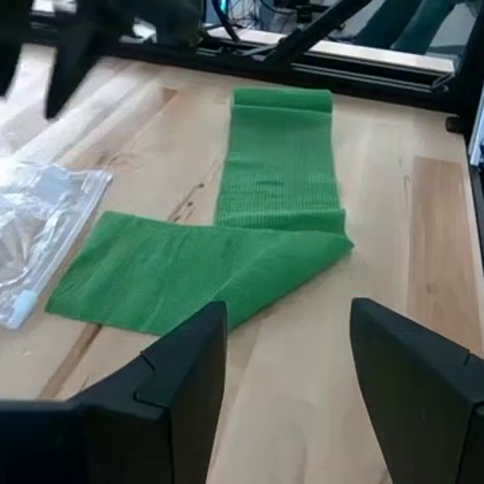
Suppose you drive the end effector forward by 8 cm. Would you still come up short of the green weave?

yes

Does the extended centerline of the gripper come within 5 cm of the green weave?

no

